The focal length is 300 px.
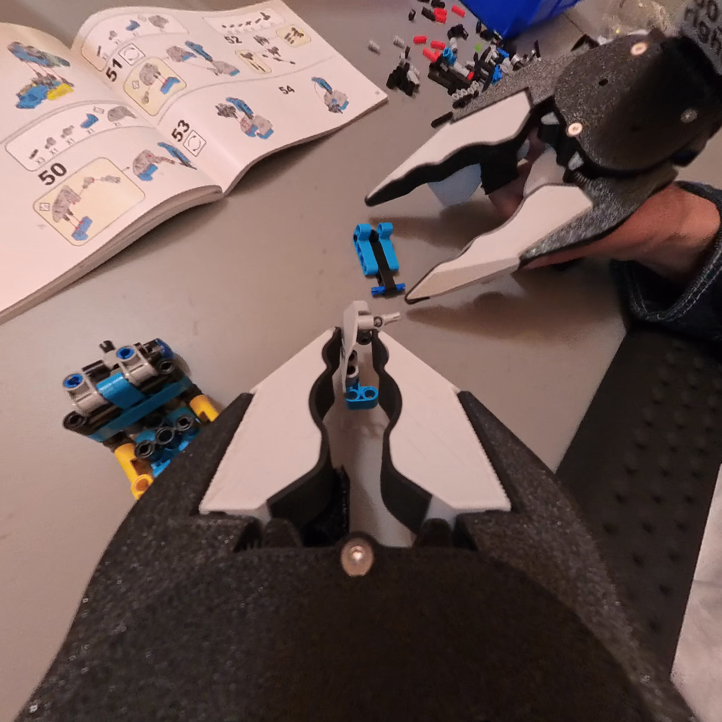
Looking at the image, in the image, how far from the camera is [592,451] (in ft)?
0.64

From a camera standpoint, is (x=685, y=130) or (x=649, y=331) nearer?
(x=685, y=130)

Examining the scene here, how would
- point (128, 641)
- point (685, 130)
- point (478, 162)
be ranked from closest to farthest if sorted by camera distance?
point (128, 641), point (685, 130), point (478, 162)

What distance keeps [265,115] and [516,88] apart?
0.514 feet

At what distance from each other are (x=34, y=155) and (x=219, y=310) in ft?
0.37

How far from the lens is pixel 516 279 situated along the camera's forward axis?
244 mm

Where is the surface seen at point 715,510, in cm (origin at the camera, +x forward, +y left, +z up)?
(21.9, -25.6, -10.8)

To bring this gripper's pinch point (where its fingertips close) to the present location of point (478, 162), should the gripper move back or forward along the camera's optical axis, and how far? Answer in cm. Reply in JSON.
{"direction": "forward", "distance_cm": 3.5}

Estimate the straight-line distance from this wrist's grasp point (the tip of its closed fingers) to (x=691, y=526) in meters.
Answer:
0.24

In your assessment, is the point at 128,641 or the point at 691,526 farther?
the point at 691,526

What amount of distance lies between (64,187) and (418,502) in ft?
0.70

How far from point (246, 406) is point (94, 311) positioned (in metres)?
0.12

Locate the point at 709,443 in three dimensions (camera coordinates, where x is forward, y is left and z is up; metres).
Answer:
(0.220, -0.253, -0.060)

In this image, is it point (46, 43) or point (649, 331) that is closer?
point (46, 43)

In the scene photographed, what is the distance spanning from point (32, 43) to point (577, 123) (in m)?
0.29

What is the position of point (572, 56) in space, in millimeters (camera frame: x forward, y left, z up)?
(160, -112, 161)

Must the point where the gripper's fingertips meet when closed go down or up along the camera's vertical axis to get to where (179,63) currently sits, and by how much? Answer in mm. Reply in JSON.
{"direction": "up", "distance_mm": 174}

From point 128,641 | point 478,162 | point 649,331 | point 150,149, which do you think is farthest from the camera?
point 649,331

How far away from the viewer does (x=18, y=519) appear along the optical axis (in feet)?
0.39

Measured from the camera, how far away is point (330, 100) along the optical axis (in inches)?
9.50

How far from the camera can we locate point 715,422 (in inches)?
9.00

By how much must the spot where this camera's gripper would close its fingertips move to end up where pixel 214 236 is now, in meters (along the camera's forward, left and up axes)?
(0.028, 0.087, 0.060)

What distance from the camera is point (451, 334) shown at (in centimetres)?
20.9

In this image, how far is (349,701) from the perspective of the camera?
38 mm

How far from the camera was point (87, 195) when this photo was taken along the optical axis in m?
0.15

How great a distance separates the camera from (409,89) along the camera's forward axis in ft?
0.89

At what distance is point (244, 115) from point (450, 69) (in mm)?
233
